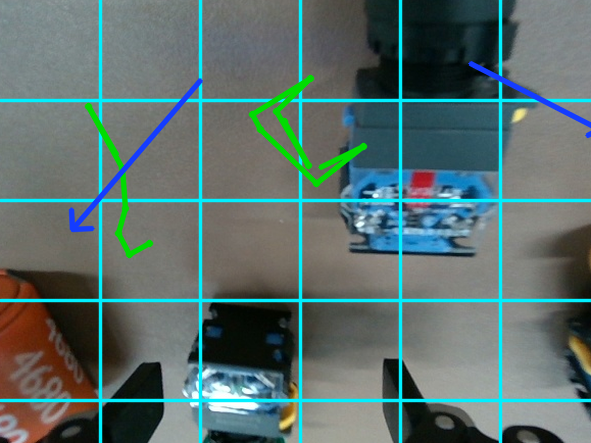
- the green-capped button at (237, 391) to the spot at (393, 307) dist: 0.064m
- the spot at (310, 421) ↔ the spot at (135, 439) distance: 0.090m
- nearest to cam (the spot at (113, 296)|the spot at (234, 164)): The spot at (234, 164)
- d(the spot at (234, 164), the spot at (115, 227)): 0.051m
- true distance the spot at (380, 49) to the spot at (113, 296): 0.135m
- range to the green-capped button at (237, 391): 0.136m
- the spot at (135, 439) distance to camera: 0.129m
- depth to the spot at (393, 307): 0.148m
